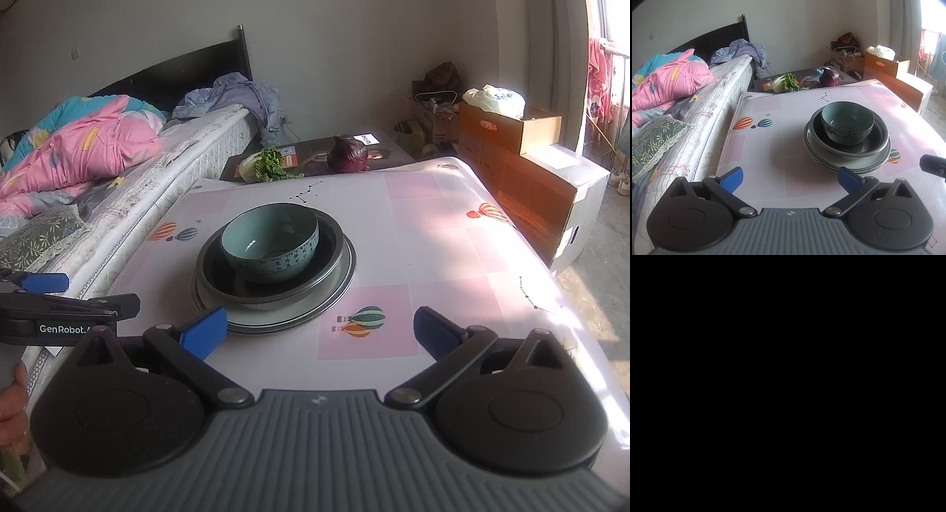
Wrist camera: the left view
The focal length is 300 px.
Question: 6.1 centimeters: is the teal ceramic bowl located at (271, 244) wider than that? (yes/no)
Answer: yes

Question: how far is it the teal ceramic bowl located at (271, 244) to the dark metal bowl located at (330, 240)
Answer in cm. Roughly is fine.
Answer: 9 centimeters

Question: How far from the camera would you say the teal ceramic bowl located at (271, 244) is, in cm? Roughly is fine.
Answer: 38 centimeters

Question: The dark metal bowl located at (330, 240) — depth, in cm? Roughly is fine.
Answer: 33 centimeters

